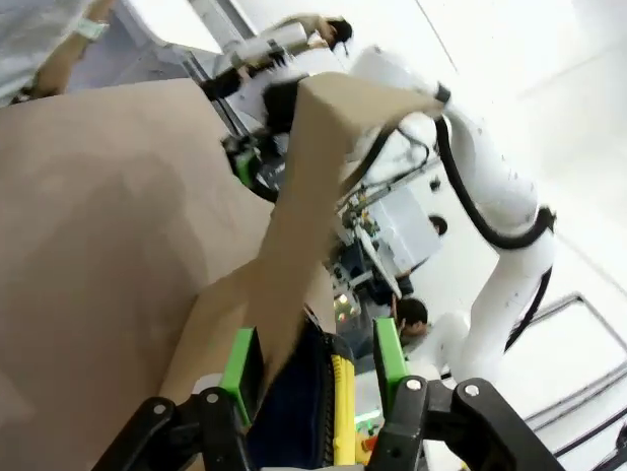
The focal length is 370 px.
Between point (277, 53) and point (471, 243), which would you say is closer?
point (277, 53)

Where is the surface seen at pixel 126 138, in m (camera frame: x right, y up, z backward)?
(-0.221, 0.115, -0.388)

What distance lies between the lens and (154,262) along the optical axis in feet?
1.11

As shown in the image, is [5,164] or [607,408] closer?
[5,164]

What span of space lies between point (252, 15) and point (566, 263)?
388.2 centimetres

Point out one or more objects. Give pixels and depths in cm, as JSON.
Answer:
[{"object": "pouch", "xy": [294, 417], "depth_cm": 27.1}]

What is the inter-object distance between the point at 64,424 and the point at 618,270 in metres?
3.69

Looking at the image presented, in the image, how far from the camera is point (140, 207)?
0.36m

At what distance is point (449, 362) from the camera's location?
2.662 feet

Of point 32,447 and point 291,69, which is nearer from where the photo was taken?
point 32,447

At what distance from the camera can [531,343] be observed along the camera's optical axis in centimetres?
264.0

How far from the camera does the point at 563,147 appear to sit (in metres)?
3.73

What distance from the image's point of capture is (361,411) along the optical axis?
2.725 ft

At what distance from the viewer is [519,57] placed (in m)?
3.25

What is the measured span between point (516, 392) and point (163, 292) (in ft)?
9.77

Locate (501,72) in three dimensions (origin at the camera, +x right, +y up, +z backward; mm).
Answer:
(2046, 1777, -3386)

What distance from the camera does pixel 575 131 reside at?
3.59 metres

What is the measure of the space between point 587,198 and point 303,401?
4.26 metres
